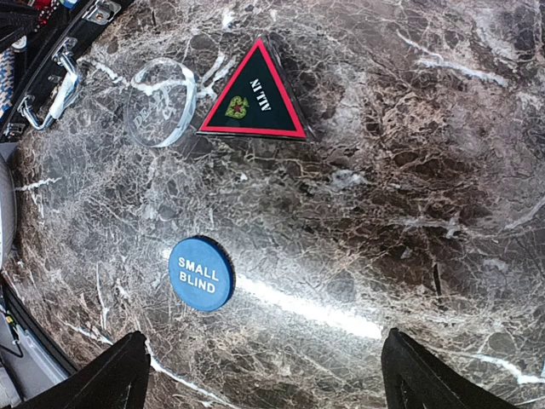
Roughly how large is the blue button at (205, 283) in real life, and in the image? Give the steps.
Actual size ≈ 4.7 cm
Edges: (186, 239), (216, 308)
Size in the image = √((216 - 186)² + (308 - 239)²) = 75 px
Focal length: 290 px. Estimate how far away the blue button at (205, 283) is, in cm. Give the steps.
Depth = focal length · actual size / size in the image = 290 · 4.7 / 75 = 18.2 cm
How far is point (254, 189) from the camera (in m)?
0.16
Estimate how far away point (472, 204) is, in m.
0.11
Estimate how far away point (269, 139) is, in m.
0.15
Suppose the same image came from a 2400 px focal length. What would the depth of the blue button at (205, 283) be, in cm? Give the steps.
Depth = focal length · actual size / size in the image = 2400 · 4.7 / 75 = 150.4 cm
